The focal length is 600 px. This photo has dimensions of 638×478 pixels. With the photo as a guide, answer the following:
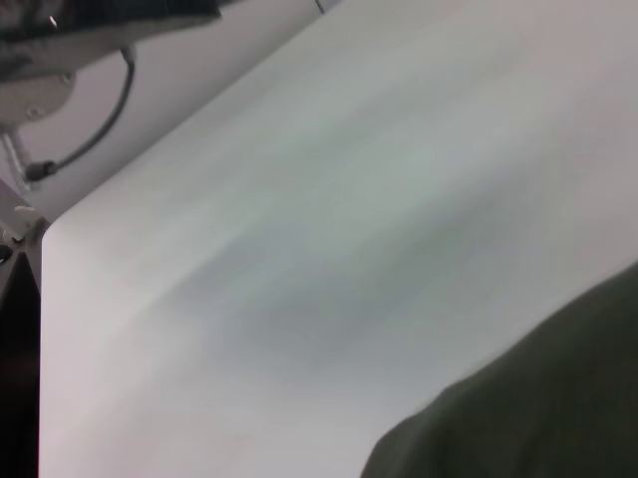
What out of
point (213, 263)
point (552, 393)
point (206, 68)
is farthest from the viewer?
point (206, 68)

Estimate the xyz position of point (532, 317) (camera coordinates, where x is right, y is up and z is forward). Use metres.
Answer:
(0.092, -0.033, 0.269)

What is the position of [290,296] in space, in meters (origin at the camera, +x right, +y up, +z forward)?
(-0.021, -0.034, 0.378)

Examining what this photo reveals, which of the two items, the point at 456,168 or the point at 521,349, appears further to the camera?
the point at 456,168

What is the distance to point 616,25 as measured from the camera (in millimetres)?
397

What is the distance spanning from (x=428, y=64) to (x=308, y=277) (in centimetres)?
22.3

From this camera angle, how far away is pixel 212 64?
693 millimetres

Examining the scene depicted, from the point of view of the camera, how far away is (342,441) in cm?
28.1

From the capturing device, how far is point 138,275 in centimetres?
50.4

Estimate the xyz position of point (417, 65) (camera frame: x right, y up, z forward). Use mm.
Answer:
(77, 147, 505)

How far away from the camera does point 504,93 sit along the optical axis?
1.345 feet

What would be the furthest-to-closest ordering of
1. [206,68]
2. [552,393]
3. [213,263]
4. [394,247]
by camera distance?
1. [206,68]
2. [213,263]
3. [394,247]
4. [552,393]

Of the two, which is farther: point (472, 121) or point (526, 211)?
point (472, 121)

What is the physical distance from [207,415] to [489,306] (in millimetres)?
168

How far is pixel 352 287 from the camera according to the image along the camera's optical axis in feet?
1.161

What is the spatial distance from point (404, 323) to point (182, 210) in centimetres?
29.7

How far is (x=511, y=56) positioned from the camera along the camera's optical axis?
0.438 metres

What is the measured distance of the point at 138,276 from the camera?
1.650 feet

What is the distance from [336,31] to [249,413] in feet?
1.506

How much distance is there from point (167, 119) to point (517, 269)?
0.512m

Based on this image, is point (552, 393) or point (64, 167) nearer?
point (552, 393)

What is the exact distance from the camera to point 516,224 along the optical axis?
1.041 feet

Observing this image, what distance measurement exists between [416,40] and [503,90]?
15.0cm
